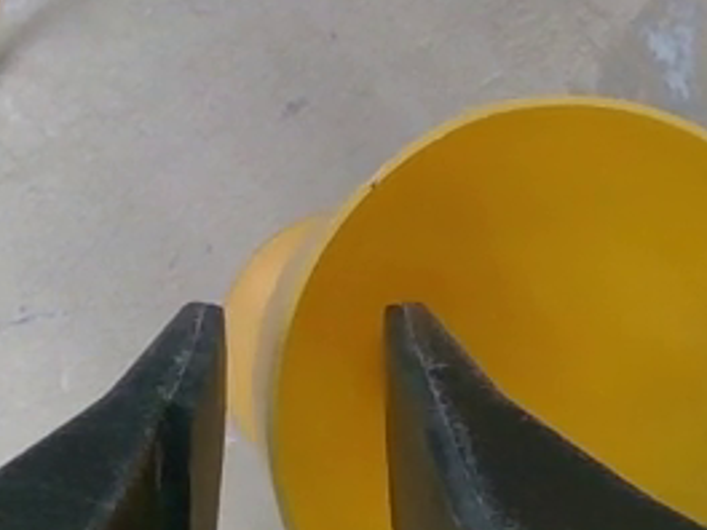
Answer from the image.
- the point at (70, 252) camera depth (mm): 305
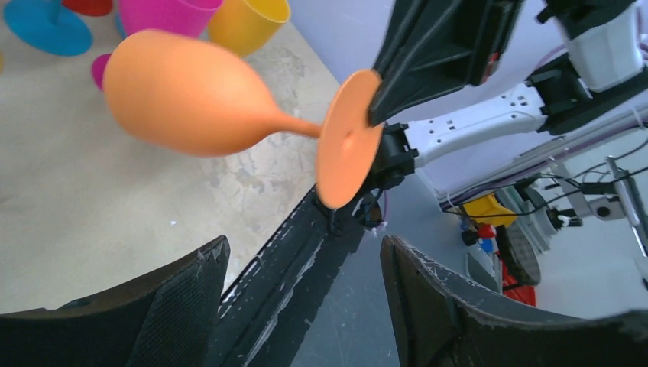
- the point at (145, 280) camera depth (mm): 92
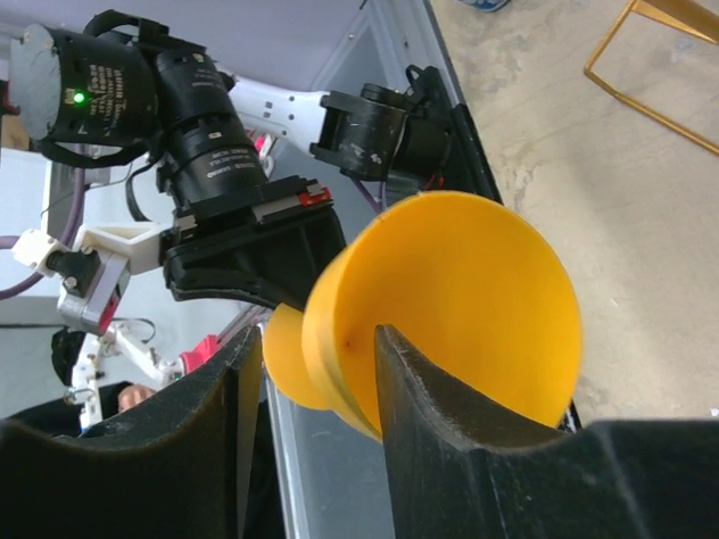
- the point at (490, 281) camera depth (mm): 171
